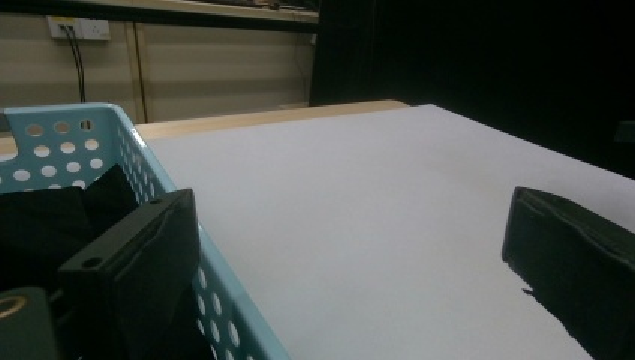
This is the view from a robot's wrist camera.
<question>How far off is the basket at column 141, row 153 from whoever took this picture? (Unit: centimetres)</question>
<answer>19.0</answer>
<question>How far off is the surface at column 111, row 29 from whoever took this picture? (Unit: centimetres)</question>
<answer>117.7</answer>
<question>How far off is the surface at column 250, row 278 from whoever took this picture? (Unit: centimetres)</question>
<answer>22.9</answer>
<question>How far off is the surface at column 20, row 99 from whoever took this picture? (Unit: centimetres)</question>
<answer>108.9</answer>
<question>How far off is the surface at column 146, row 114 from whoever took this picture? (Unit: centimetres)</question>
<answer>140.1</answer>
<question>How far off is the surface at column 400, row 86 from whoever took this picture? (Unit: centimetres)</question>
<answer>134.1</answer>
